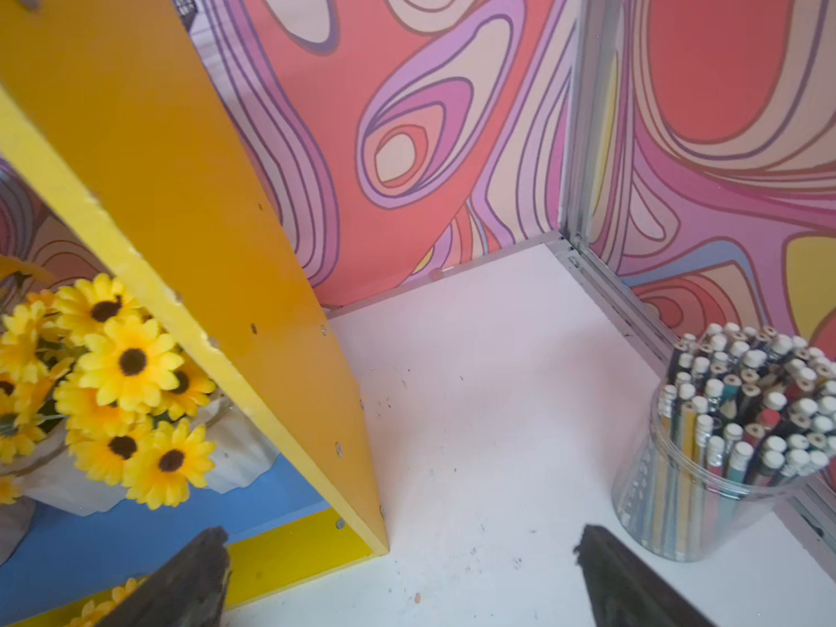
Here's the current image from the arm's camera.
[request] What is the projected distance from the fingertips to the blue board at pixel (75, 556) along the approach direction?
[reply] The remaining forward travel before the fingers are even with the blue board at pixel (75, 556) is 11.9 centimetres.
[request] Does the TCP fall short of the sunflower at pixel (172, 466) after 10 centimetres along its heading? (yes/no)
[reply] no
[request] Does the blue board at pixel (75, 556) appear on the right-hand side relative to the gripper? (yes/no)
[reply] no
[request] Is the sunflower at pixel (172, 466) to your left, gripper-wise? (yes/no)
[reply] yes
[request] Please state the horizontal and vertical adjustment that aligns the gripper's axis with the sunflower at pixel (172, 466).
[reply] Aligning the claw with the sunflower at pixel (172, 466) in the gripper frame takes 11.9 centimetres to the left and 5.1 centimetres down.
